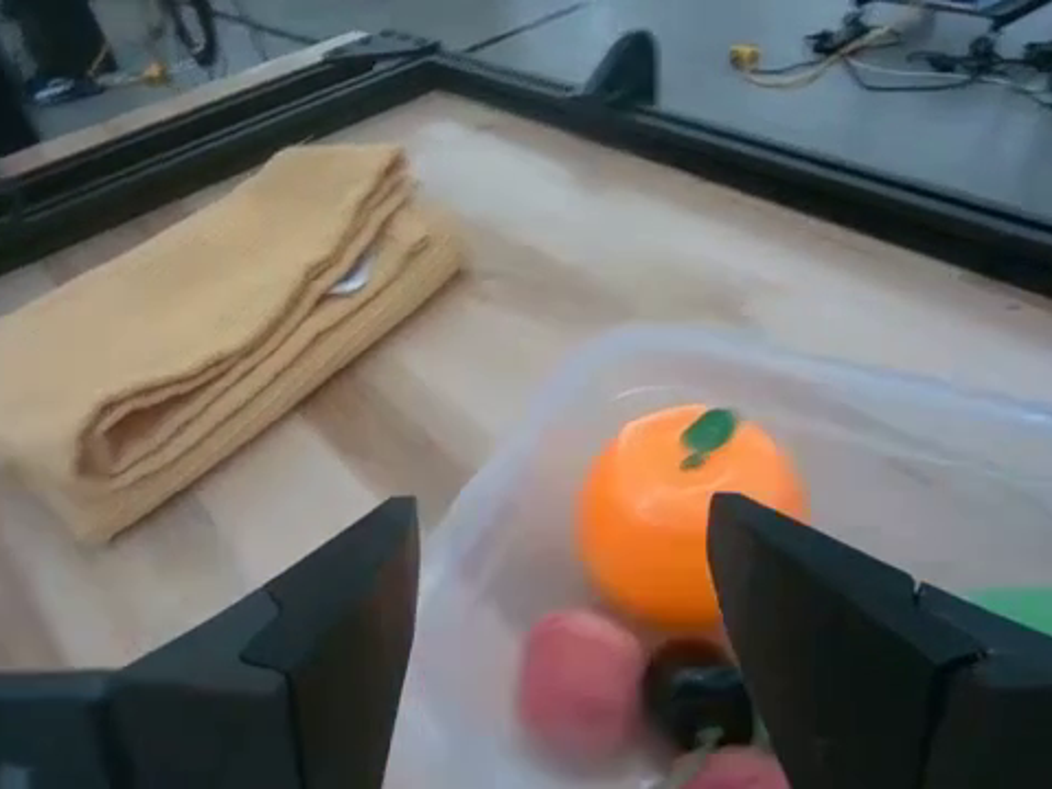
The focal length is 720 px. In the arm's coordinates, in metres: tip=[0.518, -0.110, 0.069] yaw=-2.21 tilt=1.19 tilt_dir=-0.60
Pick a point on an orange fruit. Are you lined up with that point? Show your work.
Orange fruit: at (687, 452)
Where the gripper would land, going straight down: (575, 696)
Gap right in the image ≈ 0.029 m
Gap up in the image ≈ 0.043 m
Image right, in the arm's axes = (cos(yaw), sin(yaw)) = (cos(-2.21), sin(-2.21)) = (-0.597, -0.803)
Image up, in the arm's axes = (-sin(yaw), cos(yaw)) = (0.803, -0.597)
Move = gap right × image right + gap up × image up = 0.029 × (-0.597, -0.803) + 0.043 × (0.803, -0.597) = (0.017, -0.049) m
New position = tip + move = (0.518, -0.110) + (0.017, -0.049) = (0.535, -0.159) m
Length of the move = √(0.017² + (-0.049)²) = 0.052 m
Lined up (within 0.02 m)? 0.052 ≥ 0.02, so no
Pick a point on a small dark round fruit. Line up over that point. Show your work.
Small dark round fruit: at (693, 682)
Where the gripper would land, going straight down: (575, 696)
Gap right in the image ≈ 0.024 m
Gap up in the image ≈ 0.001 m
Image right, in the arm's axes = (cos(yaw), sin(yaw)) = (cos(-2.21), sin(-2.21)) = (-0.597, -0.803)
Image up, in the arm's axes = (-sin(yaw), cos(yaw)) = (0.803, -0.597)
Move = gap right × image right + gap up × image up = 0.024 × (-0.597, -0.803) + 0.001 × (0.803, -0.597) = (-0.014, -0.020) m
New position = tip + move = (0.518, -0.110) + (-0.014, -0.020) = (0.504, -0.130) m
Length of the move = √((-0.014)² + (-0.020)²) = 0.024 m
Lined up before moving (within 0.02 m)? 0.024 ≥ 0.02, so no
